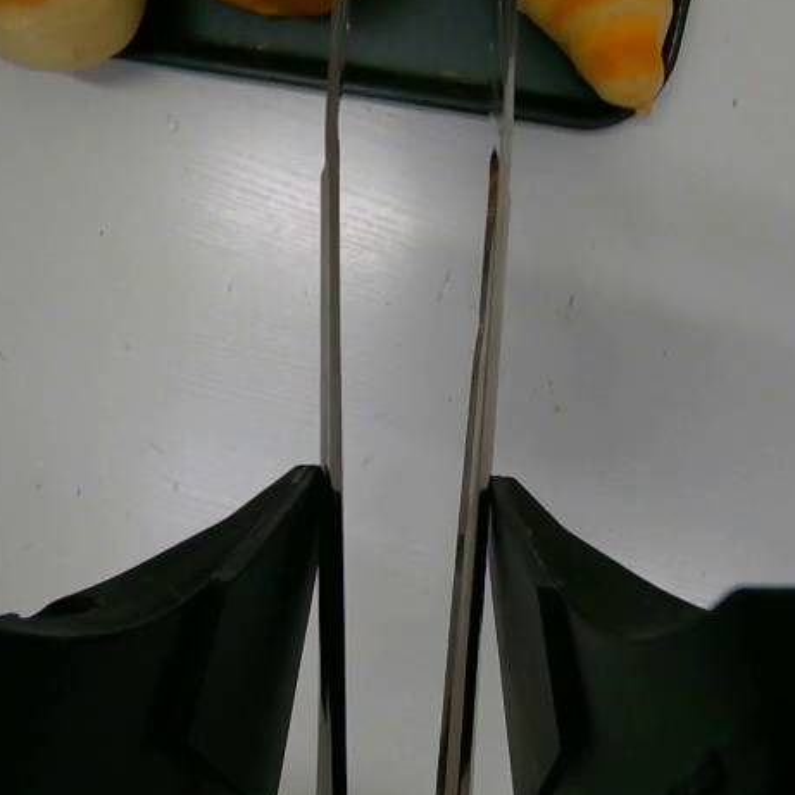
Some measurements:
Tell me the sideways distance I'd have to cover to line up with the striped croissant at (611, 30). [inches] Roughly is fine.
Right: 3 in.
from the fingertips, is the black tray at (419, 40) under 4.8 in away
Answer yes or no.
No.
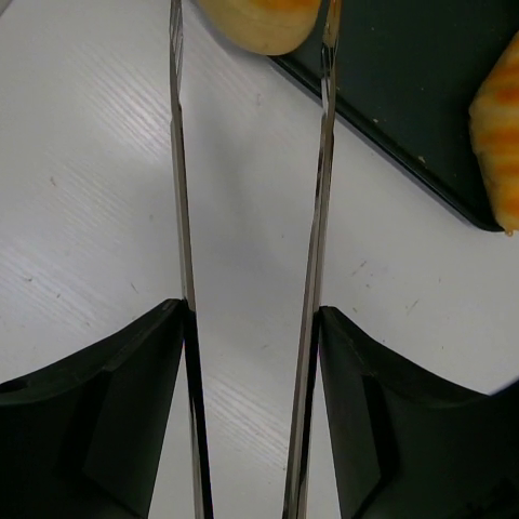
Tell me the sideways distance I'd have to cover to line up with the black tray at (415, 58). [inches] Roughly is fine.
Right: 5 in.
